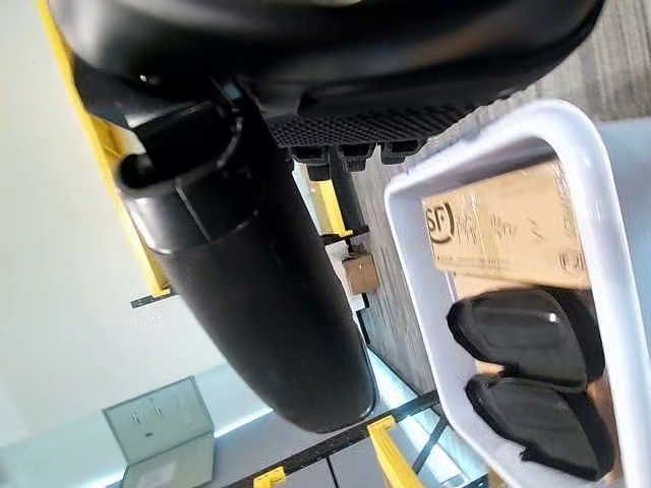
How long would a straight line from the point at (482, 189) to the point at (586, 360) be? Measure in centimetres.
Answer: 24.1cm
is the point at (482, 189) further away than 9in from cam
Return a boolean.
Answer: true
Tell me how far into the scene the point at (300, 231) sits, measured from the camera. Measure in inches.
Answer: 2.5in
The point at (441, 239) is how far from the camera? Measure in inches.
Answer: 20.7in
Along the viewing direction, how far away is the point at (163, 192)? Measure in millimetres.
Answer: 50mm
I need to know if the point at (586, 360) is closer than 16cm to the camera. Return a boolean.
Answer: false
